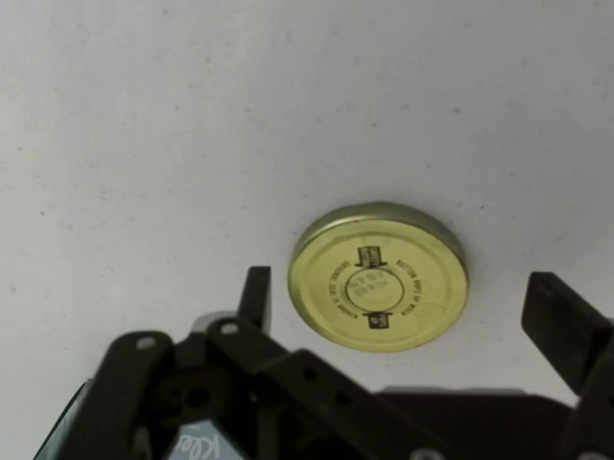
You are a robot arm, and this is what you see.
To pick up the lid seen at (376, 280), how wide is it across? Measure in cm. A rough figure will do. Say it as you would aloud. six centimetres
